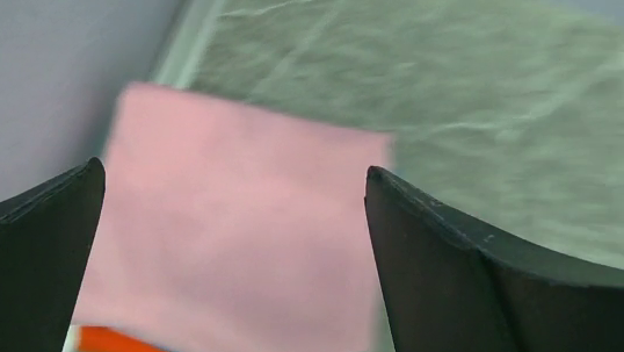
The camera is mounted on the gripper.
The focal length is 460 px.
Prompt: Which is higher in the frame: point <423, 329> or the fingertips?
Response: The fingertips.

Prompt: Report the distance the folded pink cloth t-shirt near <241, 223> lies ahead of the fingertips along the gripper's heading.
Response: 8.9 cm.

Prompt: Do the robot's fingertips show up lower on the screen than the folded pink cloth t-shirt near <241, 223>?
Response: No.

